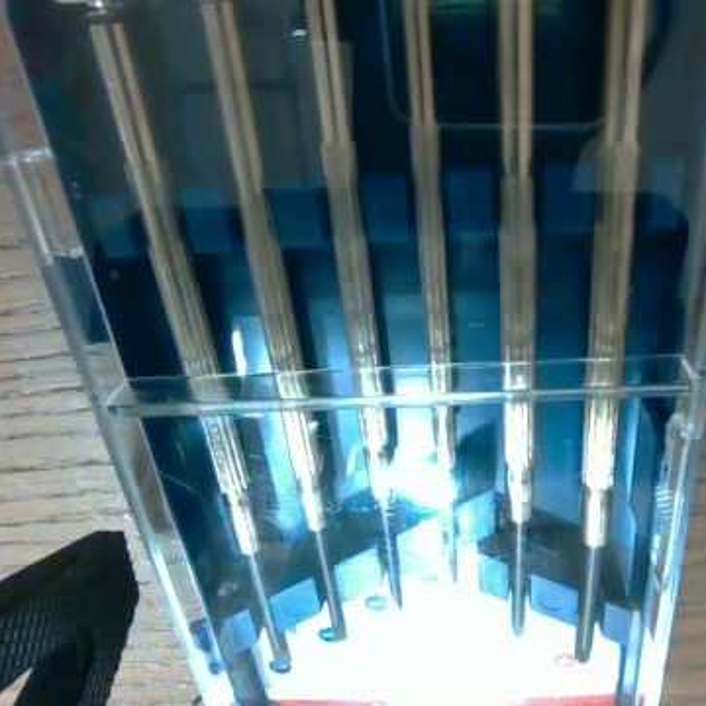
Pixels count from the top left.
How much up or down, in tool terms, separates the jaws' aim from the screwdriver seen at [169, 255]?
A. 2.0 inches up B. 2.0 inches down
A
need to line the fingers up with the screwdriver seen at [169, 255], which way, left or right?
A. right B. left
B
